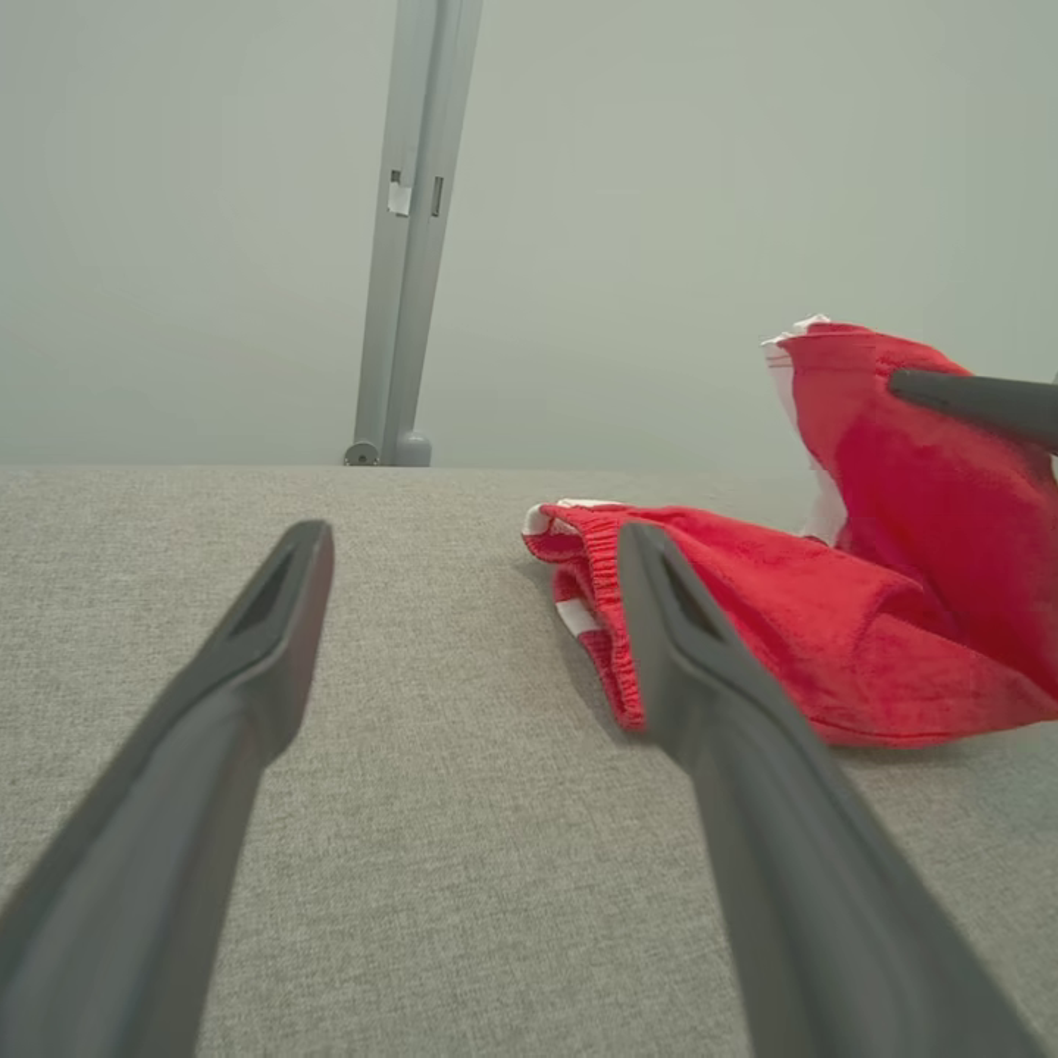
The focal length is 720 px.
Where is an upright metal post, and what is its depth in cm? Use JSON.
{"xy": [409, 222], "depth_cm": 67.5}
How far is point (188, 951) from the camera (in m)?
0.061
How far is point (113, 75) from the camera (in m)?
0.544
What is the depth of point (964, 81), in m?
0.757
